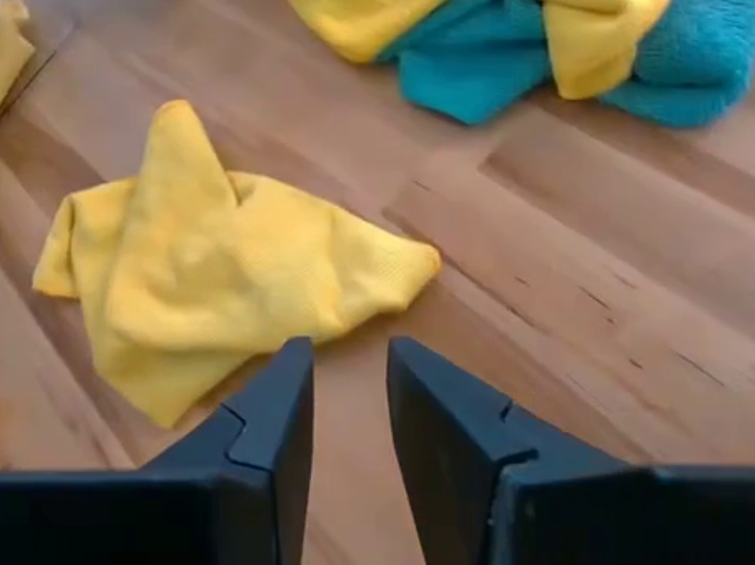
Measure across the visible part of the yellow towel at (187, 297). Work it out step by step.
Physical size ≈ 13.5 cm
Edge pixels: (105, 376), (300, 192)
Apparent size = √((300 - 105)² + (376 - 192)²) = 268 px
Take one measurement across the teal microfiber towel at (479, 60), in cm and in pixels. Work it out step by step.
Physical size ≈ 6.1 cm
Edge pixels: (440, 7), (511, 104)
Apparent size = √((511 - 440)² + (104 - 7)²) = 120 px
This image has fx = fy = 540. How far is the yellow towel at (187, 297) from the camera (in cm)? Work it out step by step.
Depth = focal length · physical size / apparent size = 540 · 13.5 / 268 = 27.2 cm
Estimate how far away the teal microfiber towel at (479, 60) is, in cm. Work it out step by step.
Depth = focal length · physical size / apparent size = 540 · 6.1 / 120 = 27.4 cm
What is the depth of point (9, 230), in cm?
35.8
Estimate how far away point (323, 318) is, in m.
0.237
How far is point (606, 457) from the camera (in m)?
0.062
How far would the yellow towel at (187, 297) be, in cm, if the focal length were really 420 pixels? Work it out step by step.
Depth = focal length · physical size / apparent size = 420 · 13.5 / 268 = 21.2 cm
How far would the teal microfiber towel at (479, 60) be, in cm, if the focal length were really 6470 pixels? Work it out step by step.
Depth = focal length · physical size / apparent size = 6470 · 6.1 / 120 = 328.9 cm
